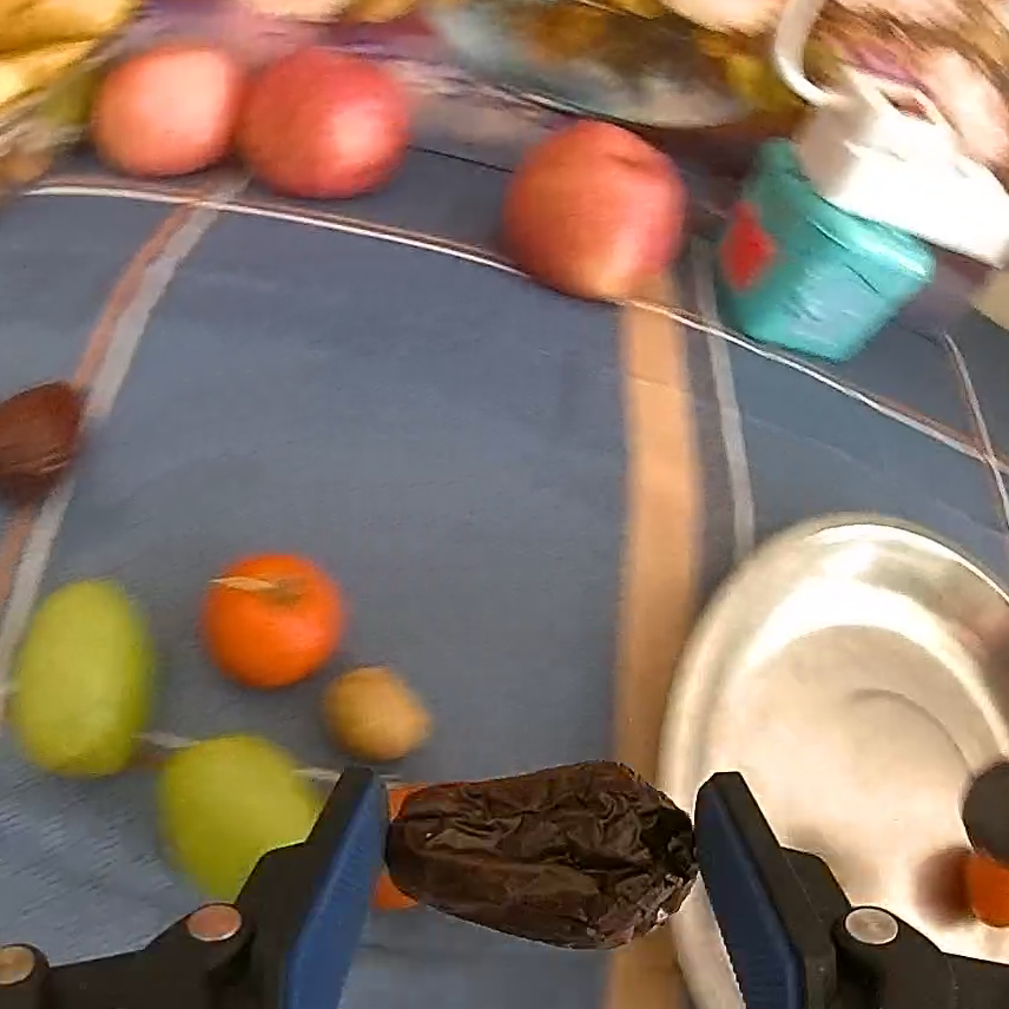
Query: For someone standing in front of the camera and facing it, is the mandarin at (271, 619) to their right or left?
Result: right
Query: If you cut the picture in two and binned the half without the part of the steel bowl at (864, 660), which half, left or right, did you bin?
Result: left
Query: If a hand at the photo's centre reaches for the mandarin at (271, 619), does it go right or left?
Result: left
